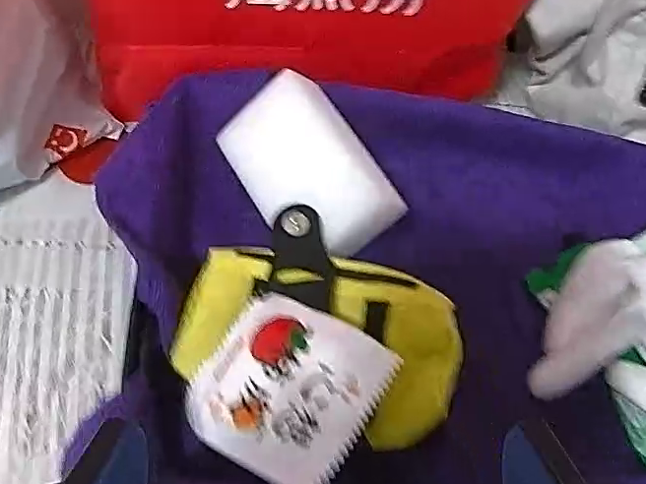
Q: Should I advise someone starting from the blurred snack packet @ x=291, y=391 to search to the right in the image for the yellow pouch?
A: yes
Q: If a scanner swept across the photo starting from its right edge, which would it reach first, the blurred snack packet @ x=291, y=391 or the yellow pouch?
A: the yellow pouch
